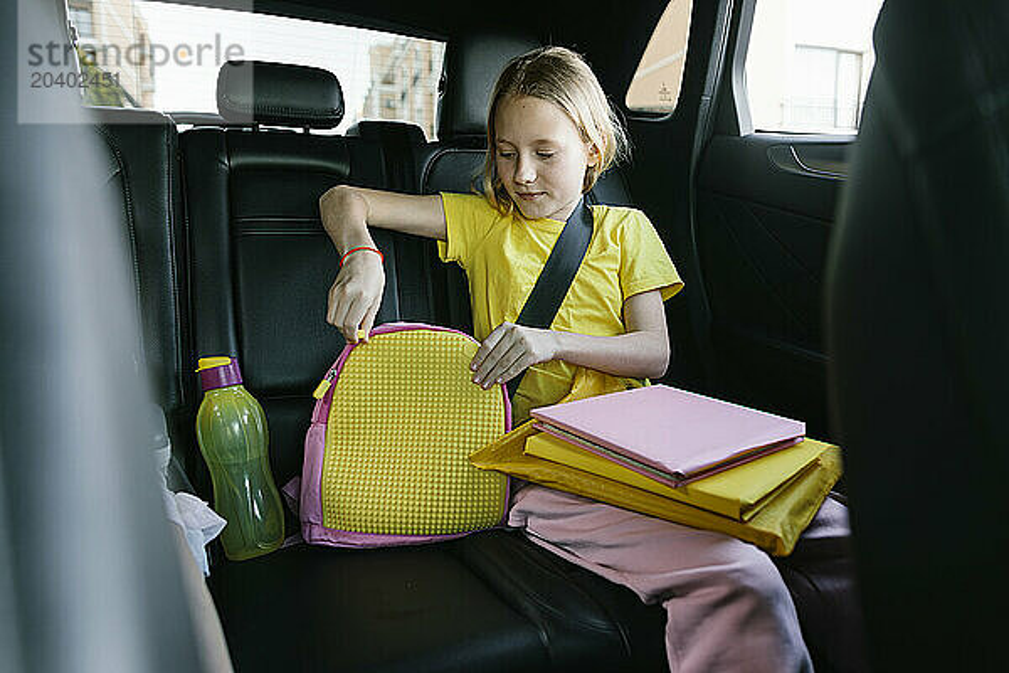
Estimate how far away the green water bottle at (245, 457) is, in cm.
127.3
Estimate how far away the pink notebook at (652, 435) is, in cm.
103.5
